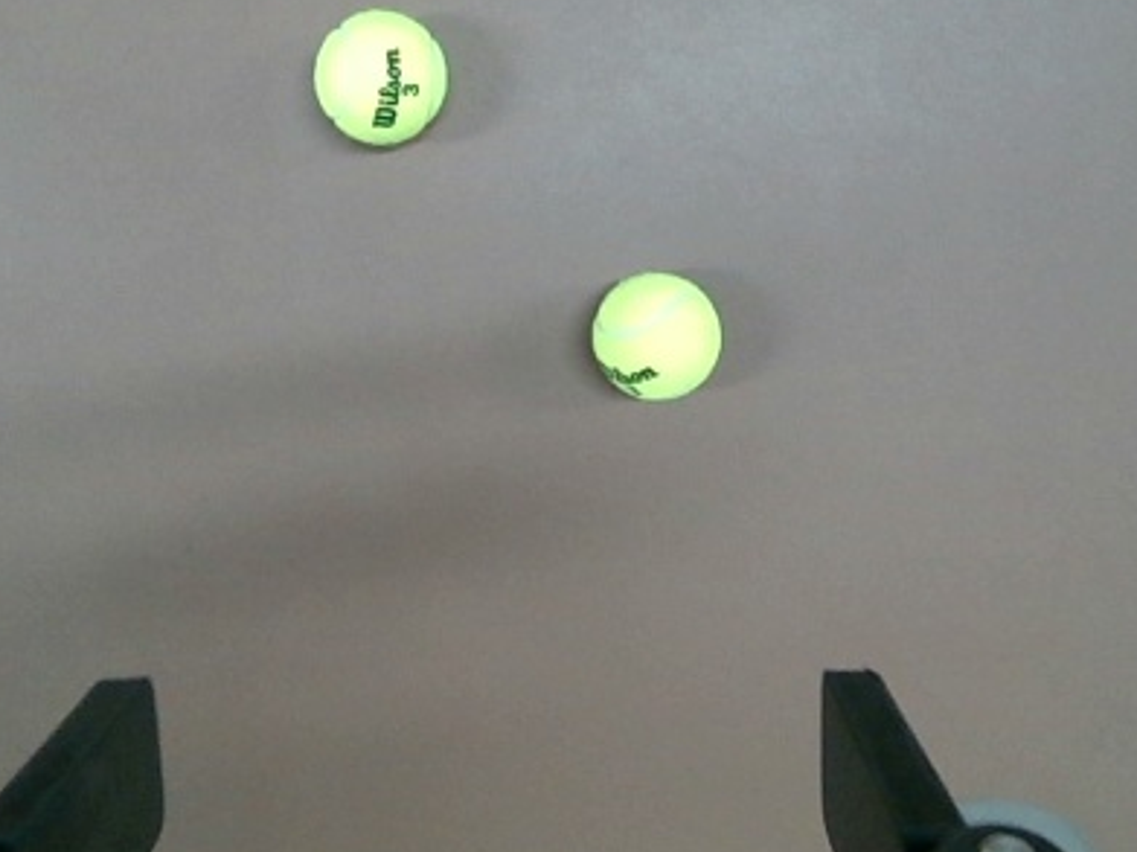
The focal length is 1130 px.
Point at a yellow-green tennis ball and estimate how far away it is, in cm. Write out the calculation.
Location: (379, 74)
Edges: (335, 31), (427, 123)
Span in pixels = sqrt((427 - 335)**2 + (123 - 31)**2) = 130 px
Actual span ~ 6.5 cm
Depth = focal length * actual span / span in pixels = 1130 * 6.5 / 130 = 56.5 cm
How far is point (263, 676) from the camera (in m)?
0.656
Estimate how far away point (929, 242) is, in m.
0.628
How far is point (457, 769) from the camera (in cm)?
65.9
